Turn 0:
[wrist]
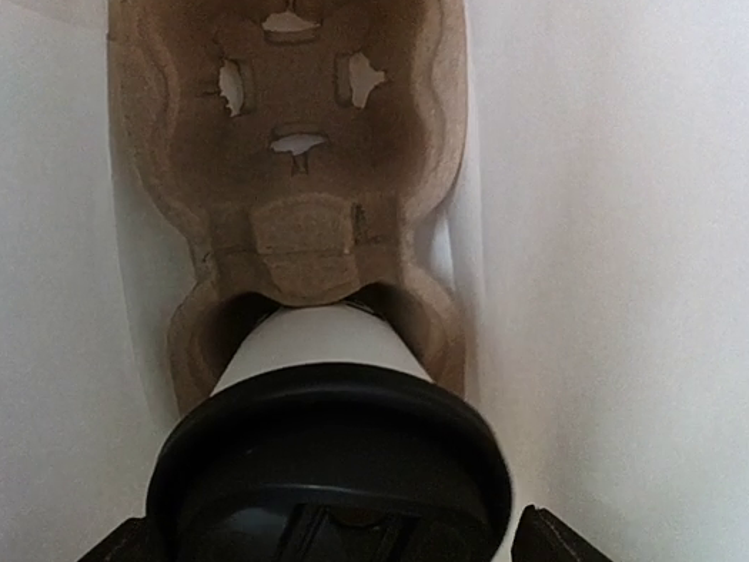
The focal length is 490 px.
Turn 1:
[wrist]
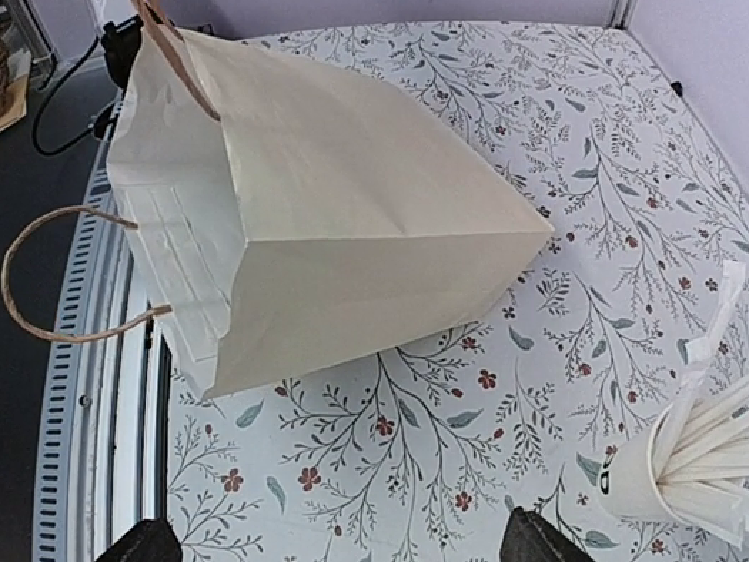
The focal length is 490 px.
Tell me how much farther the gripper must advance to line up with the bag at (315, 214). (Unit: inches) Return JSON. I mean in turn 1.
{"value_in": 5.5}

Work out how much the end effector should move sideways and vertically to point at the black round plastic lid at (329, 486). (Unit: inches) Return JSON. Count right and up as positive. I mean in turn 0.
{"right_in": -0.1, "up_in": 1.1}

